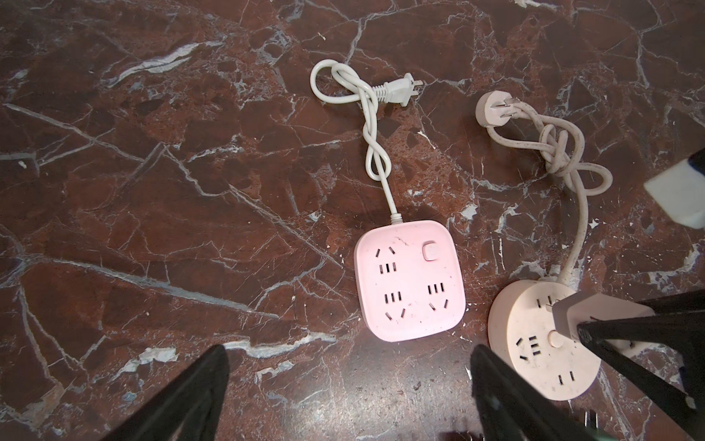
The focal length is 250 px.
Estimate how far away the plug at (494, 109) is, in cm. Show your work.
Real size ≈ 4.5 cm
Endpoints: (476, 106), (516, 113)
Size in the image = sqrt((516 - 476)^2 + (113 - 106)^2) = 41 px
Distance from the camera = focal length * real size / size in the image = 250 * 4.5 / 41 = 27.4 cm
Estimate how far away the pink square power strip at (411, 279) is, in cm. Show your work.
Real size ≈ 10.0 cm
Endpoints: (358, 290), (460, 271)
Size in the image = sqrt((460 - 358)^2 + (290 - 271)^2) = 104 px
Distance from the camera = focal length * real size / size in the image = 250 * 10.0 / 104 = 24.0 cm
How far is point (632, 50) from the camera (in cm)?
34.5
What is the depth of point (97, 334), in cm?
22.3
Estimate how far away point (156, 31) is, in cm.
27.3
